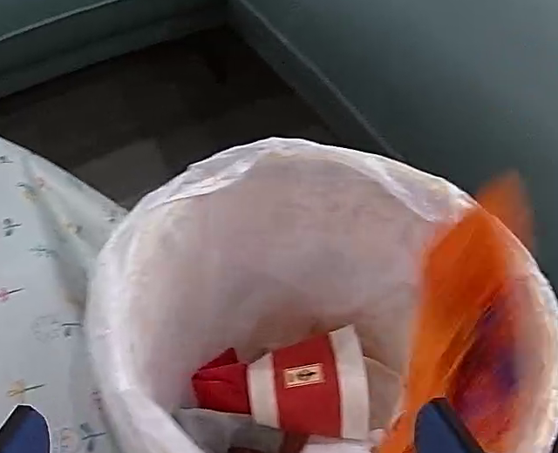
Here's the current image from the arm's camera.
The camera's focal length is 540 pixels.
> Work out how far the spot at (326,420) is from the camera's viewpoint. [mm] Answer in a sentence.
The scene depth at the spot at (326,420) is 380 mm.
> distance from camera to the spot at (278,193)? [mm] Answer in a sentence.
The spot at (278,193) is at a depth of 351 mm.
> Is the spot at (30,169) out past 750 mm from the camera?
No.
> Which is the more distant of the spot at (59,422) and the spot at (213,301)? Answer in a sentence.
Given the spot at (59,422) and the spot at (213,301), the farther one from the lens is the spot at (213,301).
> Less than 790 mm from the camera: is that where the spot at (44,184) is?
Yes.
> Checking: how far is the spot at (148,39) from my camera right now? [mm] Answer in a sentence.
Looking through the camera, the spot at (148,39) is about 875 mm away.
